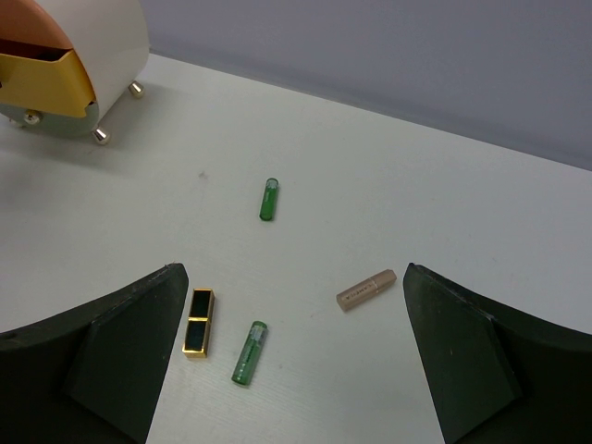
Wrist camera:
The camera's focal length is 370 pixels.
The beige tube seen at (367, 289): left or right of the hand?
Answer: Right, I think.
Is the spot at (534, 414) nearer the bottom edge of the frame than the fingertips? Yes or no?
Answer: Yes.
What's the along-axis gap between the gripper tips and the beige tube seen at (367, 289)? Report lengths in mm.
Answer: 145 millimetres along the approach axis.
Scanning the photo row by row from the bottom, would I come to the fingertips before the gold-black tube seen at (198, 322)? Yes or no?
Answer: No.
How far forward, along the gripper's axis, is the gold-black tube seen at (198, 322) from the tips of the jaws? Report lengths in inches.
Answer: Approximately 3.8 inches.
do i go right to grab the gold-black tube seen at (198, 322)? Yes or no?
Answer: No.
